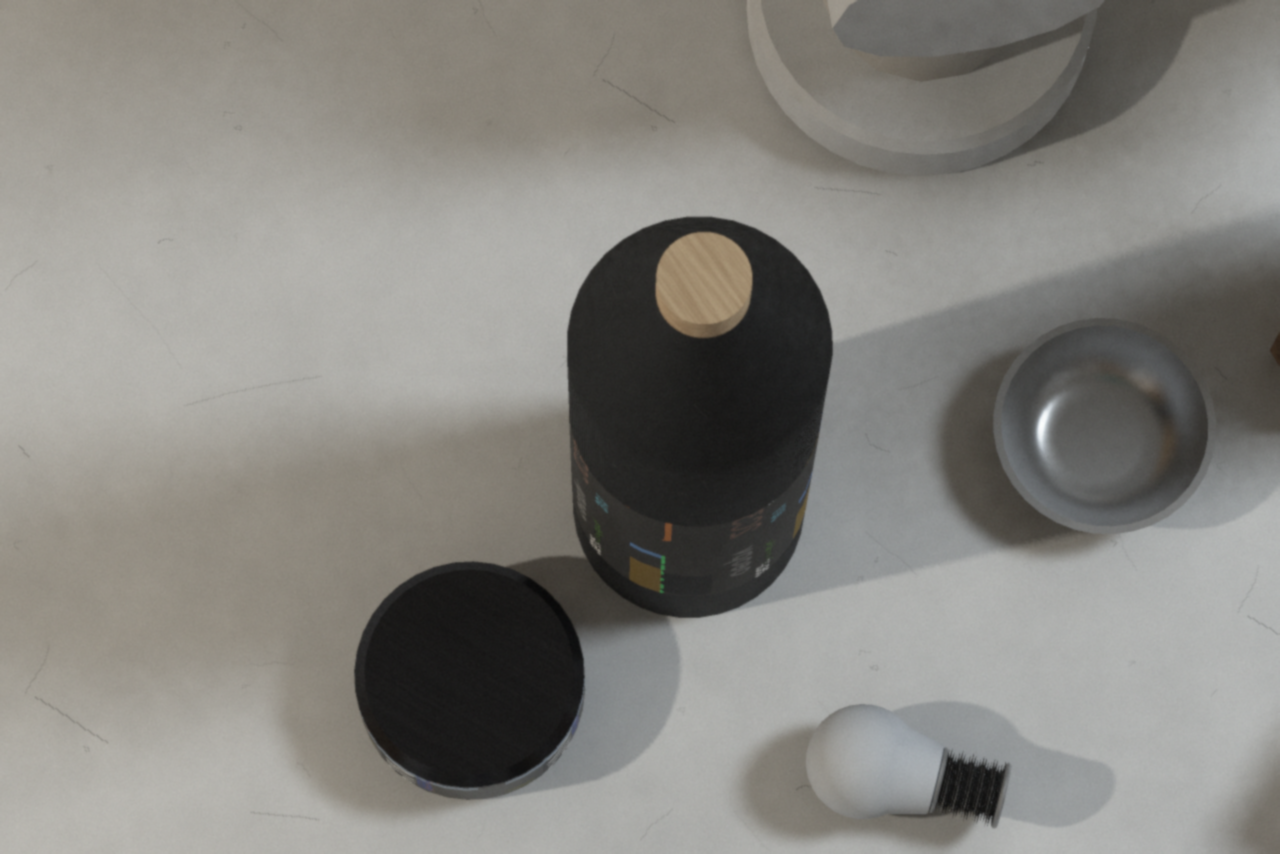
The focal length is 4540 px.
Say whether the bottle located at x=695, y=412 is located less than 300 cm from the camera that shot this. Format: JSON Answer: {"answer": true}
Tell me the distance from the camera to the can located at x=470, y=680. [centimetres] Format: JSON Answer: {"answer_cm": 167}
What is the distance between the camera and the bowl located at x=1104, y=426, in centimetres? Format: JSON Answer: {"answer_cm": 173}
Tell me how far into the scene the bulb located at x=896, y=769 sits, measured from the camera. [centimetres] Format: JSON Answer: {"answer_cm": 166}
